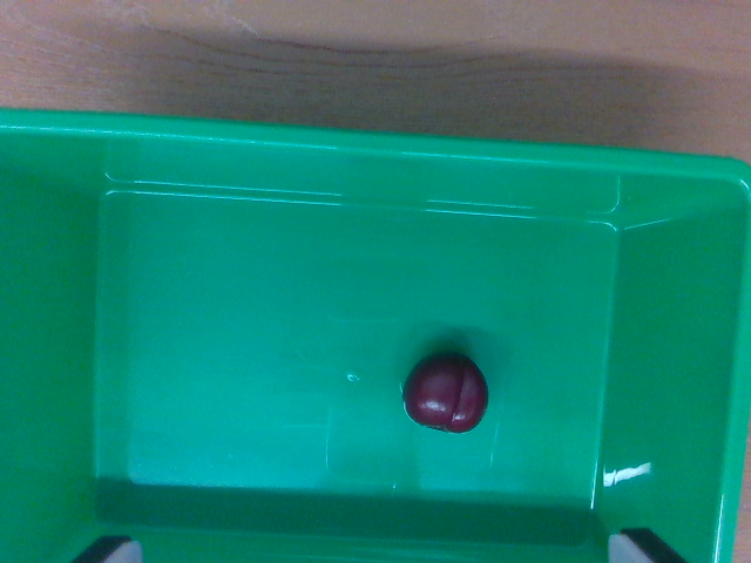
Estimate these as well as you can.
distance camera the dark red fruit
Roughly 0.447 m.
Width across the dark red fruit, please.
Roughly 0.053 m.
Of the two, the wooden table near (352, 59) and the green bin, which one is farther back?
The wooden table.
